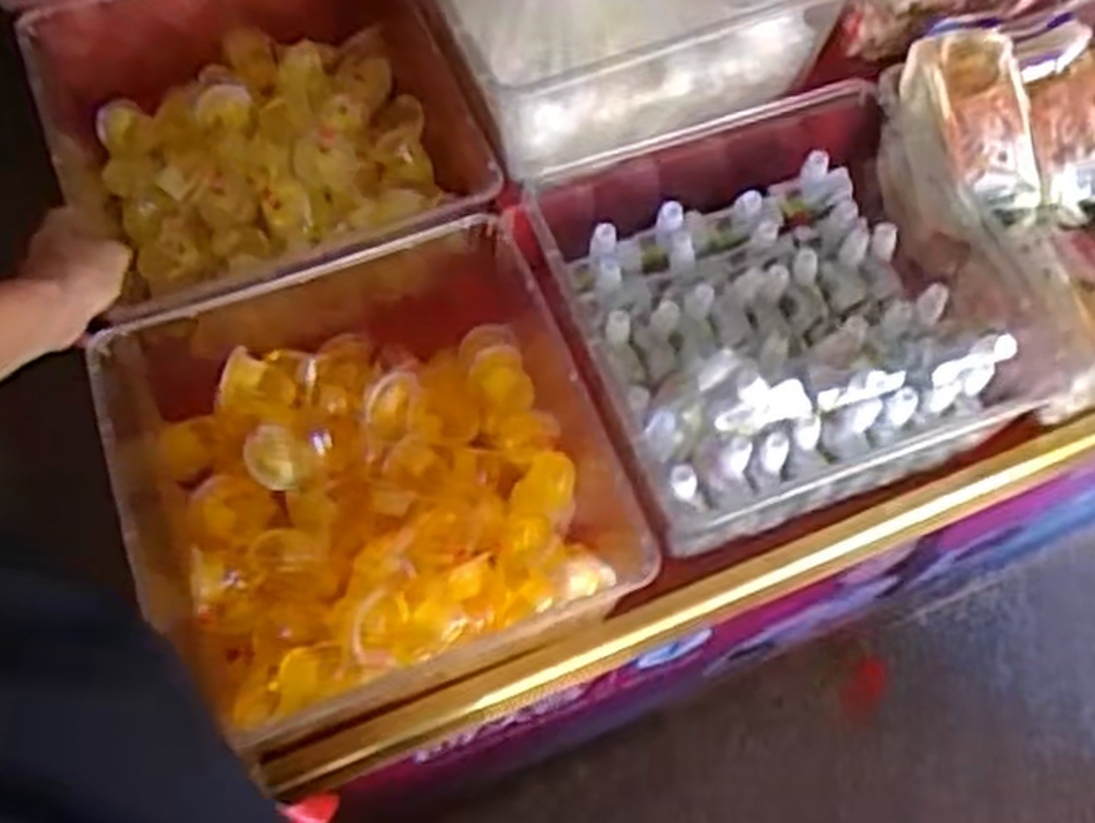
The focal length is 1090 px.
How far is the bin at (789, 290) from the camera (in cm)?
82.5
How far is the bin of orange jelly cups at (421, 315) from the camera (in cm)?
80.1
